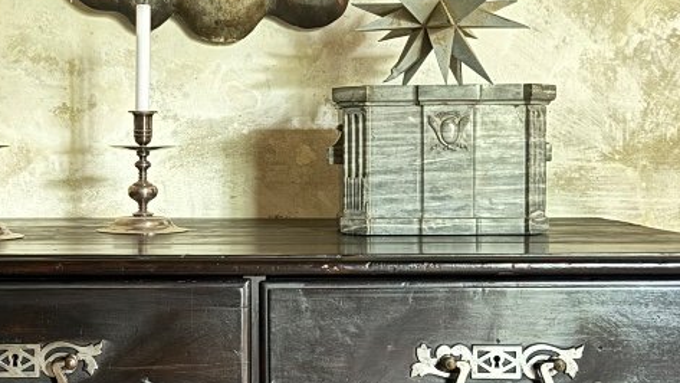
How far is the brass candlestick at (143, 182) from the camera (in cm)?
203.3
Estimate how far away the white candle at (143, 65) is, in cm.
201.0
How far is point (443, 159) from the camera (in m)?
1.861
